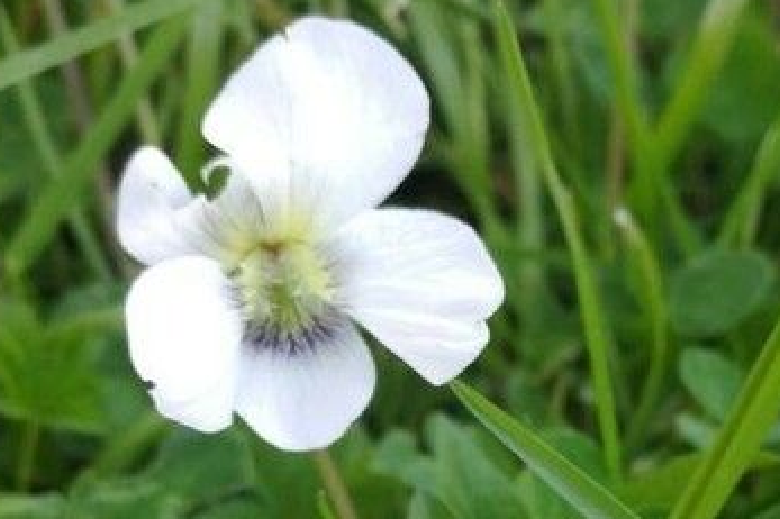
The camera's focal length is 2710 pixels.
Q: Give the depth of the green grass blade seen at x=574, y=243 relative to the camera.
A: Approximately 0.186 m
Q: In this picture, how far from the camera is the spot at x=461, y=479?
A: Approximately 0.188 m
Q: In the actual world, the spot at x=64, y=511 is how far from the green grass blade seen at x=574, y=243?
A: Approximately 0.043 m
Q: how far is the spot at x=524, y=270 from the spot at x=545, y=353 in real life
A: Approximately 0.009 m
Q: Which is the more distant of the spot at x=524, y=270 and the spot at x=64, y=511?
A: The spot at x=524, y=270
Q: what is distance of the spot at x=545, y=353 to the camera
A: Approximately 0.221 m
